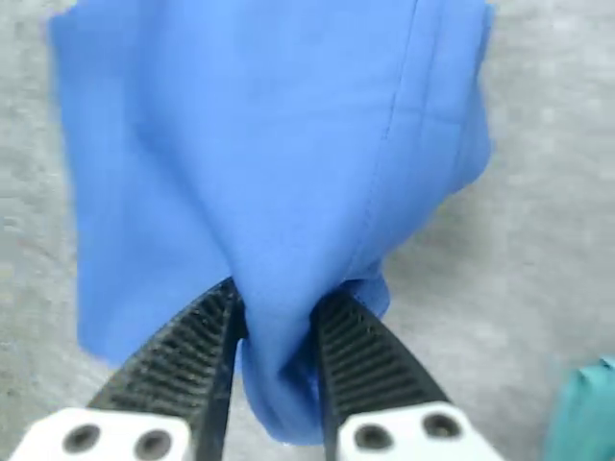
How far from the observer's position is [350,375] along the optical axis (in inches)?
3.56

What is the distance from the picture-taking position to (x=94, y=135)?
0.639 ft

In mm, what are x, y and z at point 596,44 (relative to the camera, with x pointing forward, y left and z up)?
(193, -131, 80)

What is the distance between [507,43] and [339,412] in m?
0.18

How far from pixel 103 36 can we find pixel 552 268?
8.89 inches

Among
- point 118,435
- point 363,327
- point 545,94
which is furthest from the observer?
point 545,94

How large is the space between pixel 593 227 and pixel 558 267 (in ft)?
0.08

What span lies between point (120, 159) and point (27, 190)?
0.05 meters

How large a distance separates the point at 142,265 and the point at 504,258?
166mm

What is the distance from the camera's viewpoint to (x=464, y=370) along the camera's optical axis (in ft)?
0.68

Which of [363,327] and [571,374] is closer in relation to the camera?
[363,327]

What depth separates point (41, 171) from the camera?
0.20 m

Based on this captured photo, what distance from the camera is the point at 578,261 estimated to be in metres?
0.20

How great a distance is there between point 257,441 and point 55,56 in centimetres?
20.3

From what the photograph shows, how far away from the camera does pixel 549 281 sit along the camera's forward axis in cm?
20.3

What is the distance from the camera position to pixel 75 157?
0.20 m

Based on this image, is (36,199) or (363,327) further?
(36,199)

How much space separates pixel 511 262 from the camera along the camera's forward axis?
0.20 meters

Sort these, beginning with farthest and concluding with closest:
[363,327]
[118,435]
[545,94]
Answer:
[545,94], [363,327], [118,435]

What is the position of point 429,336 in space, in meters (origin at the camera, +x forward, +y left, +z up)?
(0.206, -0.060, -0.053)

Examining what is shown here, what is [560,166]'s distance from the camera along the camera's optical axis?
7.81 inches

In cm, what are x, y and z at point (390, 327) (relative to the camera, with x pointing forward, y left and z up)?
(20.6, -4.2, -4.9)

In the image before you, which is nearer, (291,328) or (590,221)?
(291,328)
